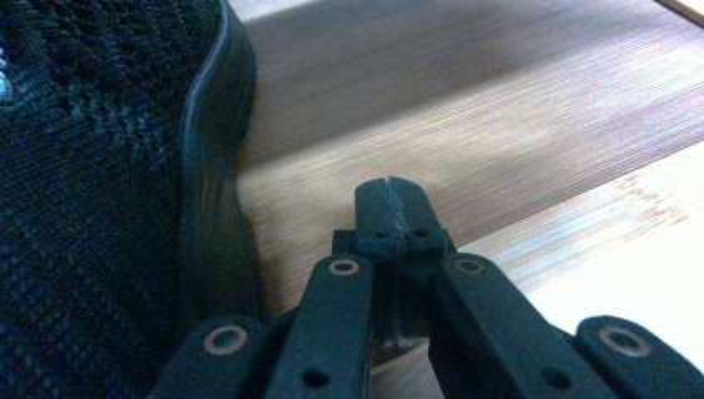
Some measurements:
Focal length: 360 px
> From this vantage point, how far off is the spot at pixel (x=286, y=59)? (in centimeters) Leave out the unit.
16.0
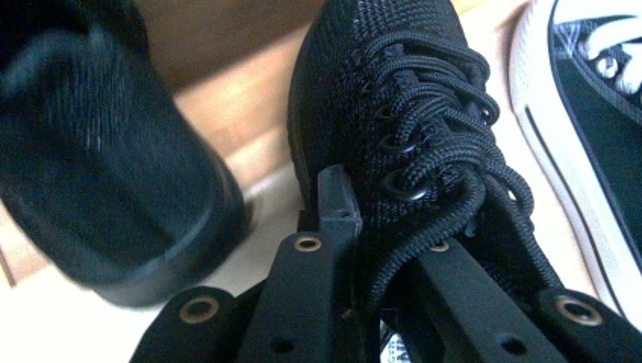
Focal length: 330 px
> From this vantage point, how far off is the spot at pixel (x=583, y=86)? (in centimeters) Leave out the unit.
19.4
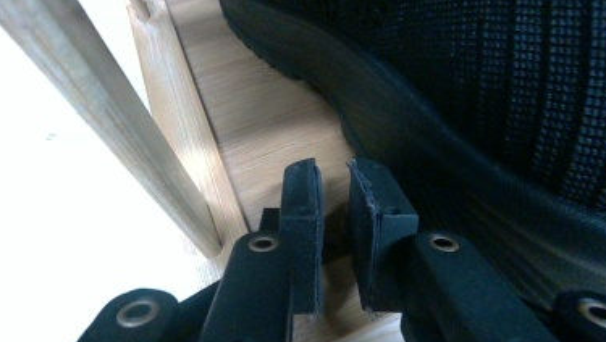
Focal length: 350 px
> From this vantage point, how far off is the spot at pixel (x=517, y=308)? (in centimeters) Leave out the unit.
5.6
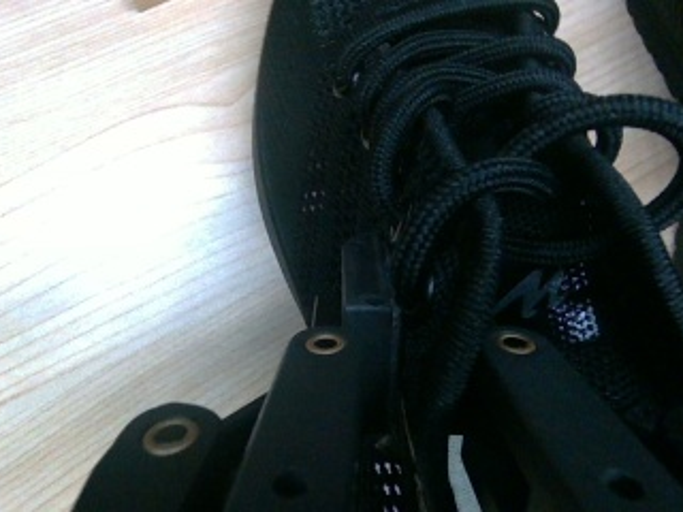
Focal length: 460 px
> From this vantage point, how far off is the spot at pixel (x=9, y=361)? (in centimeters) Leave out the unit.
15.9
